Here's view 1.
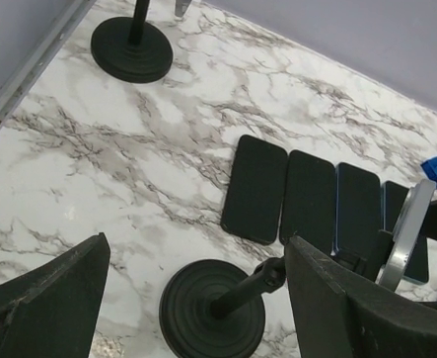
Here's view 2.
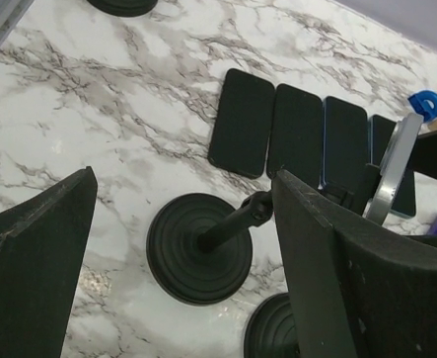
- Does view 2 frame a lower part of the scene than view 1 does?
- Yes
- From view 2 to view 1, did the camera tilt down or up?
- Up
